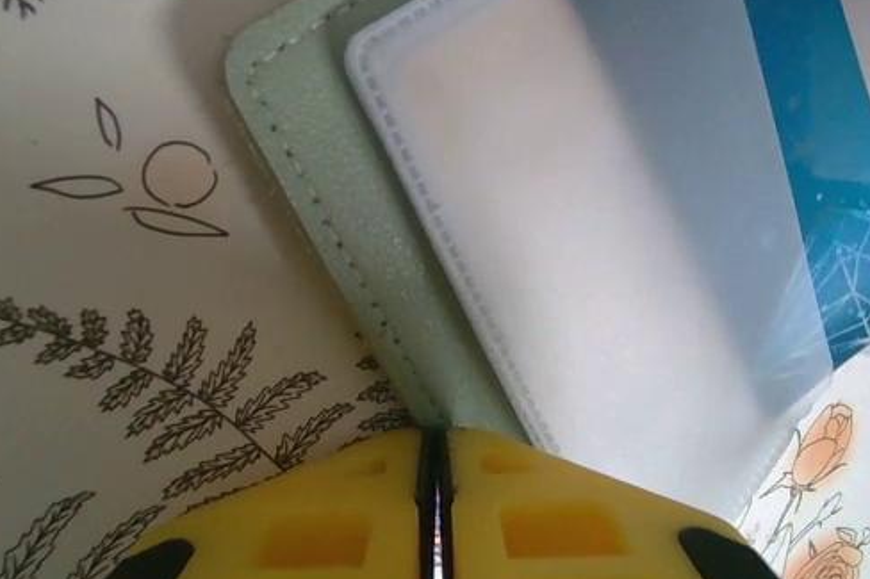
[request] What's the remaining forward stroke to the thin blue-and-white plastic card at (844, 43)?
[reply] 4 cm.
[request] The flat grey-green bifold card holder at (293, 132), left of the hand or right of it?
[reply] Left.
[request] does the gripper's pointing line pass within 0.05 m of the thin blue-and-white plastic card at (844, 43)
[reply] No.
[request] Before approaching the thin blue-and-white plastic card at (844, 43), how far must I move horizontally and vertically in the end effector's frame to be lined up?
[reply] Right 6 cm / up 5 cm.
